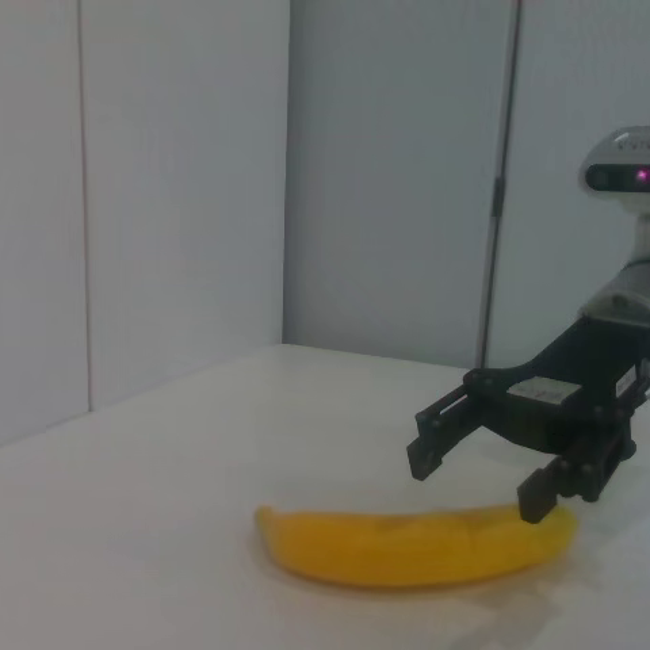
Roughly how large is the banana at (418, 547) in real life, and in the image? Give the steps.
Actual size: about 17.2 cm
Edge pixels: (266, 548), (566, 547)
Size in the image = sqrt((566 - 266)^2 + (548 - 547)^2) = 300 px
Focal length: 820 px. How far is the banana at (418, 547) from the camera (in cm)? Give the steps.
Depth = focal length * actual size / size in the image = 820 * 17.2 / 300 = 47.0 cm
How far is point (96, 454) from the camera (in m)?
0.627
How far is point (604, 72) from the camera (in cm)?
81.8
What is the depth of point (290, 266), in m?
1.018
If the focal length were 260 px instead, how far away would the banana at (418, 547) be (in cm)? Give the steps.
Depth = focal length * actual size / size in the image = 260 * 17.2 / 300 = 14.9 cm
